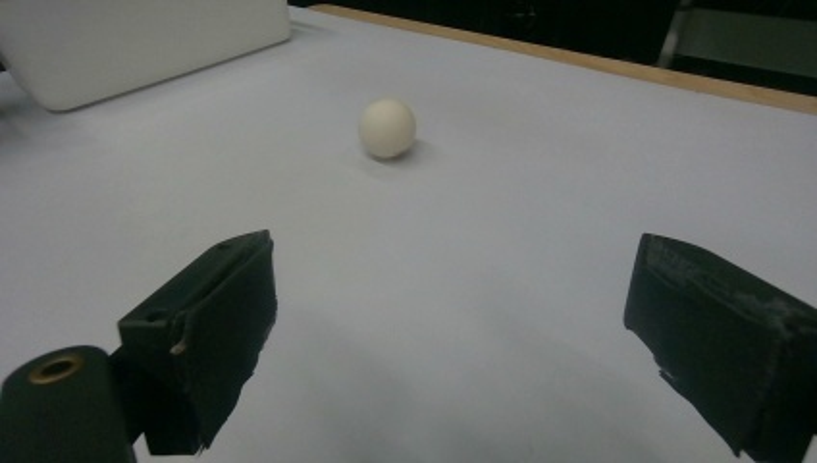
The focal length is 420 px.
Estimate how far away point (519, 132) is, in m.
0.322
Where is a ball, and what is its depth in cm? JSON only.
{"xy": [386, 128], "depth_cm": 27.1}
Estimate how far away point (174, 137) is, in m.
0.331
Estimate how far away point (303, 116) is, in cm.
35.2
